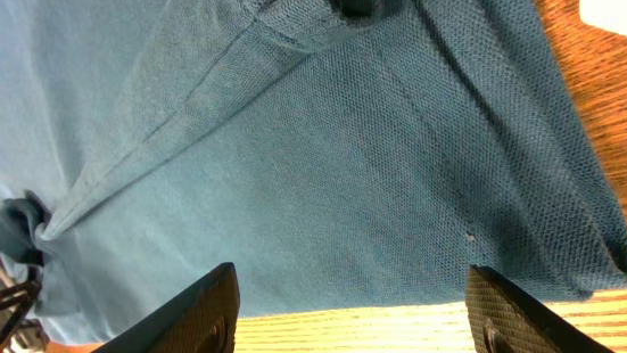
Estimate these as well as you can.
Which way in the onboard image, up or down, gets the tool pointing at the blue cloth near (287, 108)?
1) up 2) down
1
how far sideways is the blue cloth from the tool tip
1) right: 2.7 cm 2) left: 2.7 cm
2
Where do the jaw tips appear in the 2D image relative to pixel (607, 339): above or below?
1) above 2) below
1
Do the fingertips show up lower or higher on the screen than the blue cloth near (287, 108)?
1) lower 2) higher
1
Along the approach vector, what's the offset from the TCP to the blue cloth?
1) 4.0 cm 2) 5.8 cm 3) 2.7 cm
2
